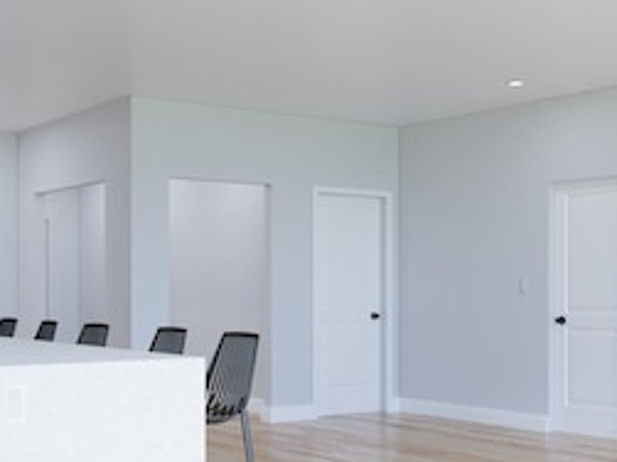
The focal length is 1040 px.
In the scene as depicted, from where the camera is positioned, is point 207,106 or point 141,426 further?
point 207,106

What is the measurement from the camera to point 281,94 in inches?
313

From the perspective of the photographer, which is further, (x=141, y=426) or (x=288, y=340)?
(x=288, y=340)

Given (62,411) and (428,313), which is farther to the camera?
(428,313)

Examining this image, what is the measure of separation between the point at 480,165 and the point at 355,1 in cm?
347

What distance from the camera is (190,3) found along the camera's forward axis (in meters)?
5.50

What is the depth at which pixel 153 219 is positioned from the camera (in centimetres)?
801

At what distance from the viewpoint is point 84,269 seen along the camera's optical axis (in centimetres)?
939

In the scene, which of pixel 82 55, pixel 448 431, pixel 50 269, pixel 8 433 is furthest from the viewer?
pixel 50 269

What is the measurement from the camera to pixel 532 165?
8142mm

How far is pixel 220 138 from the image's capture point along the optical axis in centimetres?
842

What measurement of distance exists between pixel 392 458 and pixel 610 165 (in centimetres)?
269

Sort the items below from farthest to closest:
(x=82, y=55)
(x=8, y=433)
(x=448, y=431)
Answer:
(x=448, y=431)
(x=82, y=55)
(x=8, y=433)

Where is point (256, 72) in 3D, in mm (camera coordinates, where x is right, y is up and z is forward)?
(-349, 1077, 7173)

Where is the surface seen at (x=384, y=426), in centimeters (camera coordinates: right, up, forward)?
(62, -158, 828)

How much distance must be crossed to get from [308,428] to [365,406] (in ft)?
3.91

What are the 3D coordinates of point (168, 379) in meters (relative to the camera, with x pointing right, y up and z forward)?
(-0.46, -0.49, 3.37)

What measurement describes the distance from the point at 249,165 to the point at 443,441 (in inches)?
109

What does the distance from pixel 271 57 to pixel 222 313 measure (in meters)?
3.29

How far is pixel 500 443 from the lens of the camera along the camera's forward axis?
24.1 feet

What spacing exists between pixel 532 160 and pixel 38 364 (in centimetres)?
570

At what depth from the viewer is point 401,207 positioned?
9.41 m

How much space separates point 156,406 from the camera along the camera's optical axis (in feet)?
10.9
